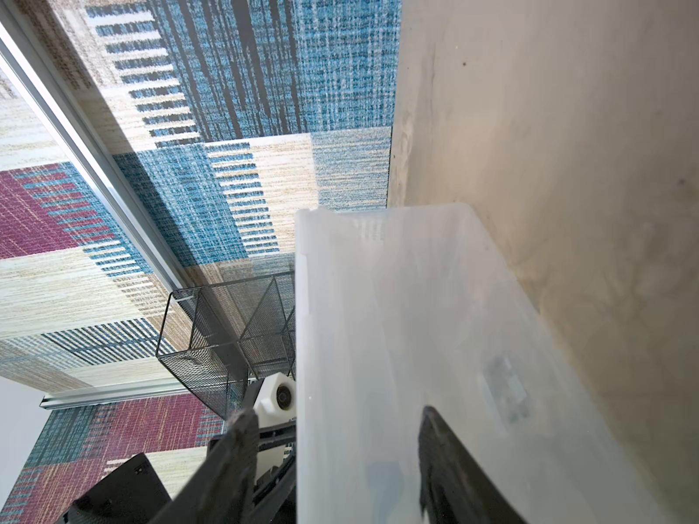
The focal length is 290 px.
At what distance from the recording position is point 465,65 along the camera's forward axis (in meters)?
0.187

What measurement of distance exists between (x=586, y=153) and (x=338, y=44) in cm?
32.8

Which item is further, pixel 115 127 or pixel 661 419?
pixel 115 127

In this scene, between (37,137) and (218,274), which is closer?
(37,137)

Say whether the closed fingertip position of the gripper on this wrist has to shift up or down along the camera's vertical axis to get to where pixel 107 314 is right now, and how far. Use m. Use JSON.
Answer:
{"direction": "down", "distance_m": 0.055}

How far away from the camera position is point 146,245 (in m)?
0.465

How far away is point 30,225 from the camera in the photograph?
0.445 m

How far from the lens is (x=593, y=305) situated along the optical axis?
11.6cm

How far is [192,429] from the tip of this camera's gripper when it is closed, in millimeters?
926

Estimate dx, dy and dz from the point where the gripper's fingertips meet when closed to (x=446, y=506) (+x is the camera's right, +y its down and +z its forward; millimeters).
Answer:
(28, 10, -17)

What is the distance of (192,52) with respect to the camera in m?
0.334

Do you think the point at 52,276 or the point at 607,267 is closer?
the point at 607,267

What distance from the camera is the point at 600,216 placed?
4.26 inches

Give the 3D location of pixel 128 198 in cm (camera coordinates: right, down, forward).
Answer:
(-32.2, -8.6, 41.5)

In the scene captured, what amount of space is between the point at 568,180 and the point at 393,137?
0.279 m

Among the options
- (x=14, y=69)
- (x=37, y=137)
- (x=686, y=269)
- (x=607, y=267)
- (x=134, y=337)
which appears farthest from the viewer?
(x=134, y=337)

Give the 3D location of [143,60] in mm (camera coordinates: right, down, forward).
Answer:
(-240, -219, 332)

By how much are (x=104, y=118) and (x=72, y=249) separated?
25.3cm

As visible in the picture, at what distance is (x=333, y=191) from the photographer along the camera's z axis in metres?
0.491

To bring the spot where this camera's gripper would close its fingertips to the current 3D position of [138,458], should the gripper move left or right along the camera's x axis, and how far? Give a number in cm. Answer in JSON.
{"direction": "left", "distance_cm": 14.8}

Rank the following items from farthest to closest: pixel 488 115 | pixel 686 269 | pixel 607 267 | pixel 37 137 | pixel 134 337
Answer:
pixel 134 337, pixel 37 137, pixel 488 115, pixel 607 267, pixel 686 269

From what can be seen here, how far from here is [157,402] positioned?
0.862 meters

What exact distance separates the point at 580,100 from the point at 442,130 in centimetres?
12.8

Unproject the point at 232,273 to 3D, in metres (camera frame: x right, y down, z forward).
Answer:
(-0.243, 0.022, 0.602)

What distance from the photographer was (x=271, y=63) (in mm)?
353

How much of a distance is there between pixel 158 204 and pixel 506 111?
49.7cm

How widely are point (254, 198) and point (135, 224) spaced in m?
0.179
